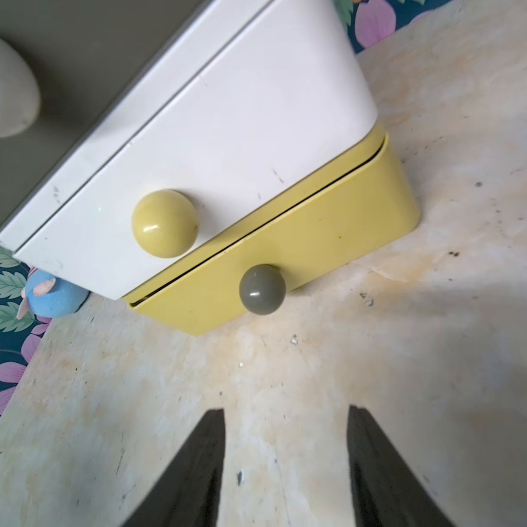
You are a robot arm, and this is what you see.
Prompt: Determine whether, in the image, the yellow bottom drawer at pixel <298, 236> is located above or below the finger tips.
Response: above

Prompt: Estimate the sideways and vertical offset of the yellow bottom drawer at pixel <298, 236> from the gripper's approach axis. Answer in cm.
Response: right by 1.1 cm and up by 2.4 cm

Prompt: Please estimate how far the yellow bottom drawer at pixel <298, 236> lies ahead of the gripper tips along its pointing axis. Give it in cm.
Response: 8.9 cm

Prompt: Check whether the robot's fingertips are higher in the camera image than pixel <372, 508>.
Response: yes

